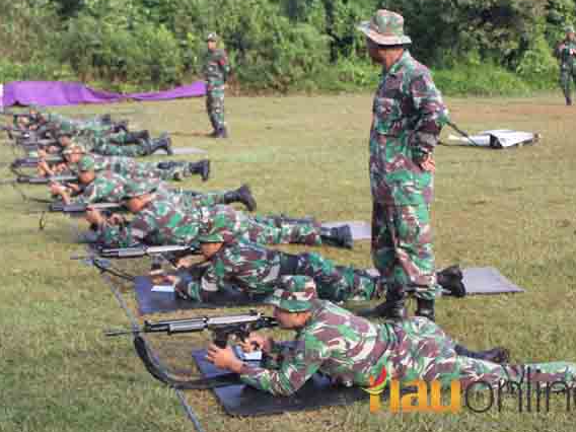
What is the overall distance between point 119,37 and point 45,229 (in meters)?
21.6

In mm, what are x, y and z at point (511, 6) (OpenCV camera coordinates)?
(8143, -7626, 31259)

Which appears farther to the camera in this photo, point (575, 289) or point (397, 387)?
point (575, 289)

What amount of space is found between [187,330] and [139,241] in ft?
10.2

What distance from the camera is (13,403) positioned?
514 cm

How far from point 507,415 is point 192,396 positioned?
186 cm

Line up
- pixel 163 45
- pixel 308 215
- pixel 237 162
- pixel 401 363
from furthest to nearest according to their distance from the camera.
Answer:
pixel 163 45, pixel 237 162, pixel 308 215, pixel 401 363

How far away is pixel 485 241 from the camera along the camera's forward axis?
883 centimetres

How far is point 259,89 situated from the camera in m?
31.1

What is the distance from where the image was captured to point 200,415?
16.3 feet

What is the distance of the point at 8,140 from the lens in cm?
1895

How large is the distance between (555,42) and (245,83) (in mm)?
12326

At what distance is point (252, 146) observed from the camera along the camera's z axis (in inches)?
675

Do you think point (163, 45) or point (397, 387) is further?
point (163, 45)

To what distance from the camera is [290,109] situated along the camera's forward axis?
84.7ft

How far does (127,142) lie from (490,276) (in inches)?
390

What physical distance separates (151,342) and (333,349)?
6.17ft

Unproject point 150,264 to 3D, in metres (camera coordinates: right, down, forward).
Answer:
(-1.33, 0.47, 8.32)

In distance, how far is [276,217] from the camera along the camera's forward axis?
8.76 meters

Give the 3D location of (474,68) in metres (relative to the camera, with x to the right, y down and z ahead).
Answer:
(6.96, -5.52, 32.12)

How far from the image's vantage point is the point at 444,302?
6820 mm

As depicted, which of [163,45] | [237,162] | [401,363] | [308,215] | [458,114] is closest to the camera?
[401,363]

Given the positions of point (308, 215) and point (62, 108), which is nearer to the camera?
point (308, 215)
